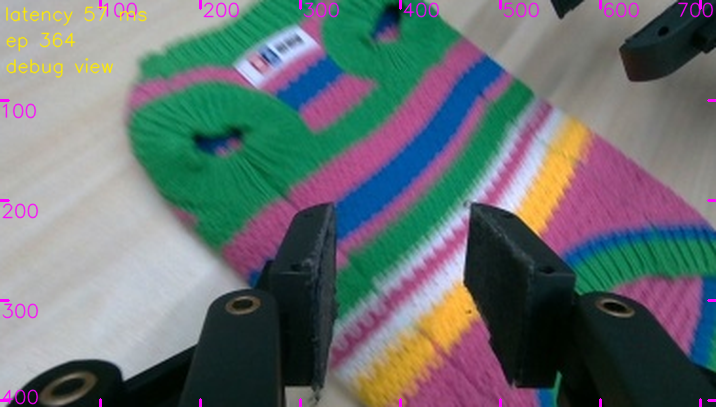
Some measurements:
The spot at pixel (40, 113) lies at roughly 17 centimetres from the camera.
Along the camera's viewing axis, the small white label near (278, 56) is 19 centimetres out.
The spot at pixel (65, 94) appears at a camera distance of 17 centimetres.
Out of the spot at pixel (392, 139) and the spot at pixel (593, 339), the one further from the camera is the spot at pixel (392, 139).
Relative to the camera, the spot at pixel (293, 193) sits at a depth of 16 centimetres.
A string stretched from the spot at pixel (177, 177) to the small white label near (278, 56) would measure 7 centimetres.
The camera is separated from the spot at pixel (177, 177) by 16 centimetres.
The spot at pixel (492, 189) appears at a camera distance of 18 centimetres.
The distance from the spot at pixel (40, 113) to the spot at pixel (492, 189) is 19 centimetres.
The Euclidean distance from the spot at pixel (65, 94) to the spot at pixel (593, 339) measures 20 centimetres.
